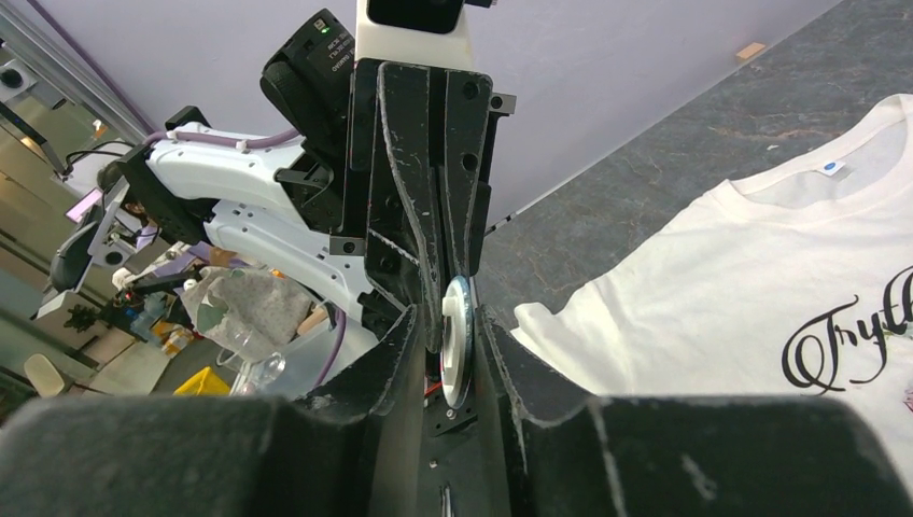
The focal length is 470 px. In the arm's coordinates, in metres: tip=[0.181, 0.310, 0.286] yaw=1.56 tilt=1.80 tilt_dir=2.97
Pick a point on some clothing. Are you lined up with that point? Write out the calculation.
Clothing: at (756, 304)
Going straight down, the gripper lands at: (454, 318)
Error right in the image ≈ 0.122 m
Error up in the image ≈ 0.183 m
Image right, in the arm's axes = (cos(yaw), sin(yaw)) = (cos(1.56), sin(1.56)) = (0.011, 1.000)
Image up, in the arm's axes = (-sin(yaw), cos(yaw)) = (-1.000, 0.011)
Move = error right · image right + error up · image up = 0.122 · (0.011, 1.000) + 0.183 · (-1.000, 0.011) = (-0.182, 0.124) m
Goal = tip + move = (0.181, 0.310) + (-0.182, 0.124) = (-0.001, 0.434) m
Length of the move = √((-0.182)² + 0.124²) = 0.220 m
Lined up (within 0.02 m)? 0.220 ≥ 0.02, so no
